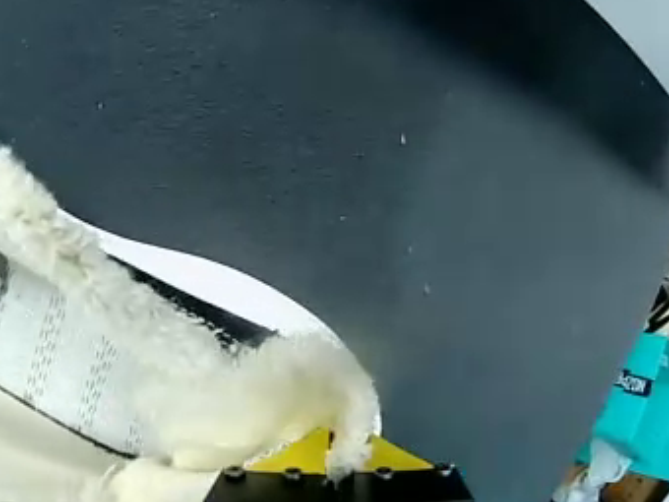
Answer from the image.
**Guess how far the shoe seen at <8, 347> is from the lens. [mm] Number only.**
127

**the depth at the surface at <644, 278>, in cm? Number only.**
26.4

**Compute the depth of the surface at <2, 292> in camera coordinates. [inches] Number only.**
4.7

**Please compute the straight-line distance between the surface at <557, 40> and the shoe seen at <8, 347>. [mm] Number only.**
295

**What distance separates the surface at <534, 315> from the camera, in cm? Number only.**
22.4

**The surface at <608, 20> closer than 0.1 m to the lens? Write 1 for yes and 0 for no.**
0

